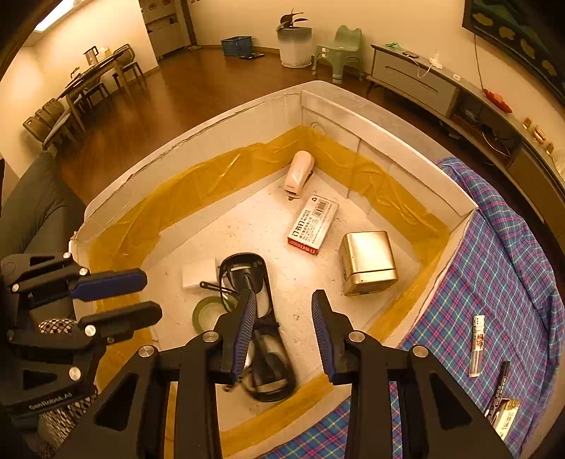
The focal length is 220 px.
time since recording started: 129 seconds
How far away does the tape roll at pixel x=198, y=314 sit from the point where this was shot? In this image, the depth of the tape roll at pixel x=198, y=314 is roughly 20.8 cm.
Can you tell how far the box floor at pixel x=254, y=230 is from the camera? The box floor at pixel x=254, y=230 is at a depth of 26.3 cm.
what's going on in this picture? a black gripper is reaching over an open white box with a few small items in it, set on a plaid cloth in a room with a wooden floor.
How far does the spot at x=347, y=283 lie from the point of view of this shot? The spot at x=347, y=283 sits 19.6 cm from the camera.
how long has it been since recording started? it's been 129 seconds since recording started.
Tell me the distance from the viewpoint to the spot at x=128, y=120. The spot at x=128, y=120 sits 152.3 cm from the camera.
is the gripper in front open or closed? it's open
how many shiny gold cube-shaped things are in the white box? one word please one
